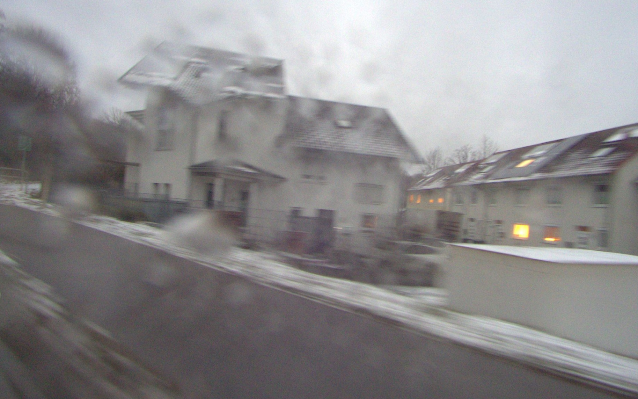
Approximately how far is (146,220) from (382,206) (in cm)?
1239

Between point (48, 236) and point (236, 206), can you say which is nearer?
point (48, 236)

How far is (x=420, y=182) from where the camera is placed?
5502 centimetres

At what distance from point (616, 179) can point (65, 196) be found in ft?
97.1

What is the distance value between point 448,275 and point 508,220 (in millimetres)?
23835

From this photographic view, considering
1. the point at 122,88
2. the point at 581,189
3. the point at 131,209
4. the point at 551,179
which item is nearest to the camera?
the point at 131,209

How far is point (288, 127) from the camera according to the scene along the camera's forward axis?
1973 cm

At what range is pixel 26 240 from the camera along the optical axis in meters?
7.06

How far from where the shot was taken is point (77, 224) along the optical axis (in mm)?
9880

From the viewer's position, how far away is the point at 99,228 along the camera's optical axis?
9.38m

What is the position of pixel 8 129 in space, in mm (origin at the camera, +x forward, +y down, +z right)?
(29350, -5601, -26010)

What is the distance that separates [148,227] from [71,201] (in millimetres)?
6701

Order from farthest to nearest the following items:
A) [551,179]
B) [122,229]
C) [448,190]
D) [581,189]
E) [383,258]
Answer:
[448,190]
[551,179]
[581,189]
[122,229]
[383,258]

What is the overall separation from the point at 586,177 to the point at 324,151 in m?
18.0

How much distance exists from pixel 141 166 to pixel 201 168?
17.7ft

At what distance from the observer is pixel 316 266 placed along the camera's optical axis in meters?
15.2

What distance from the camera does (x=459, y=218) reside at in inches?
1249

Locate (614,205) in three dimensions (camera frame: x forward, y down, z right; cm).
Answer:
(2067, 35, 1794)

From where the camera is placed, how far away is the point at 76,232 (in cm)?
851

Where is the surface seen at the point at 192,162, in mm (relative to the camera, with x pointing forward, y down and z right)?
(16544, -1671, -6040)

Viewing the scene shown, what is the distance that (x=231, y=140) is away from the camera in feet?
60.0

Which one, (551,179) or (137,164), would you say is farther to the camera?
(551,179)

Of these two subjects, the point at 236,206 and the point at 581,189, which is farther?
the point at 581,189
